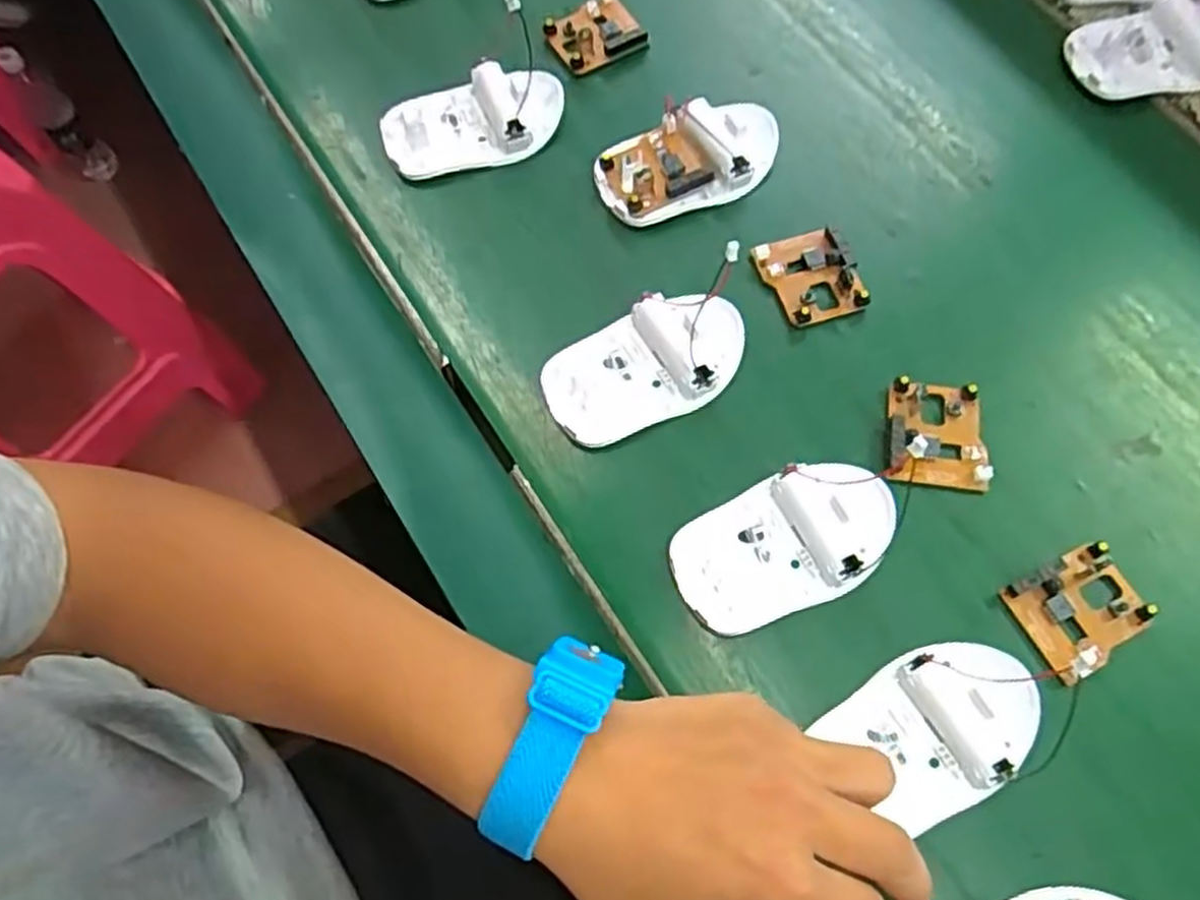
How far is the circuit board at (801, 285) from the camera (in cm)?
40.2
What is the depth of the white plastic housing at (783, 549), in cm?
34.9
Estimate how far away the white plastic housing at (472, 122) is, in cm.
43.9
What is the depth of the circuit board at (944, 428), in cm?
37.1
